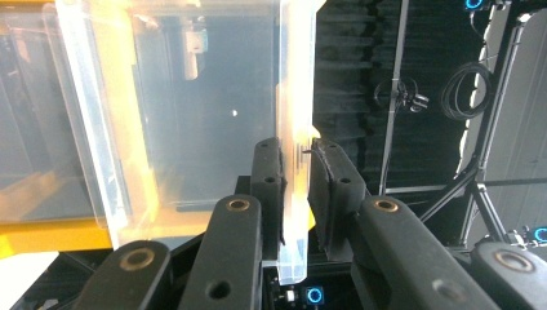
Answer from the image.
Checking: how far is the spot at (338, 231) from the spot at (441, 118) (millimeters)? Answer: The segment joining the spot at (338, 231) and the spot at (441, 118) has a length of 2489 mm.
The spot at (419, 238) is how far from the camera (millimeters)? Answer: The estimated depth of the spot at (419, 238) from the camera is 61 mm.
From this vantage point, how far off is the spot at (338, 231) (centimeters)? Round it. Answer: The spot at (338, 231) is at a depth of 8 cm.
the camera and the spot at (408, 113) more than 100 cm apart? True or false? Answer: true
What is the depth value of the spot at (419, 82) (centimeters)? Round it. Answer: Along the camera's viewing axis, the spot at (419, 82) is 201 cm out.
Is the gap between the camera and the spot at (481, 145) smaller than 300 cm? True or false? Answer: true
